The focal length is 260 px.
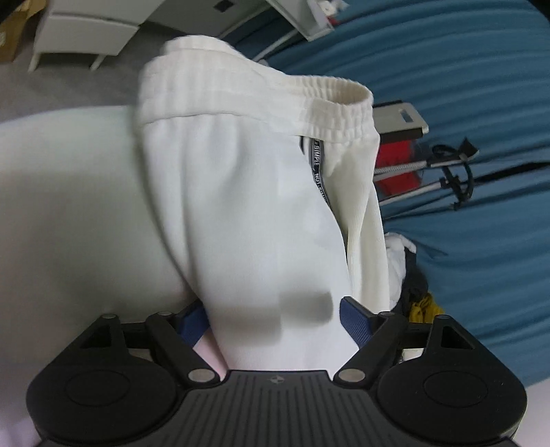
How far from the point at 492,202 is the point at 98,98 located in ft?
6.30

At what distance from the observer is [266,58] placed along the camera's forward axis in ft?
4.23

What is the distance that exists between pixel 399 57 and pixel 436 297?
54.73 inches

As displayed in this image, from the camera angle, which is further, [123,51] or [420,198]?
[420,198]

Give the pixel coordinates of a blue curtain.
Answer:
[481,69]

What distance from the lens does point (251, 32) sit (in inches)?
47.96

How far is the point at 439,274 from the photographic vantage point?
50.30 inches

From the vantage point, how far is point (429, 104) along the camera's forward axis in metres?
1.04

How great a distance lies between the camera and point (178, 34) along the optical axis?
115.7cm

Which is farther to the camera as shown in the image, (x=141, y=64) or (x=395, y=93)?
(x=395, y=93)

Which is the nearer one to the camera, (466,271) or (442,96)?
(442,96)

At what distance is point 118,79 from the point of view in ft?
2.65

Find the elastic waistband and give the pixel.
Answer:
(309,100)

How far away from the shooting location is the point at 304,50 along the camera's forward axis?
119.5 cm

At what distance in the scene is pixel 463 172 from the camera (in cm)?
105.9

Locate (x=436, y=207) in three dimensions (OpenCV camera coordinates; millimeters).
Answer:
(849, -174, 1184)

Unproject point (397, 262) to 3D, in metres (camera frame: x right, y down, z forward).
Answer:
(0.540, 0.101, 1.067)

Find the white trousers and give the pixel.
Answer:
(261, 192)

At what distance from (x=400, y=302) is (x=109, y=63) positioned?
1715mm

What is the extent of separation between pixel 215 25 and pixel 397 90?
1.13 metres
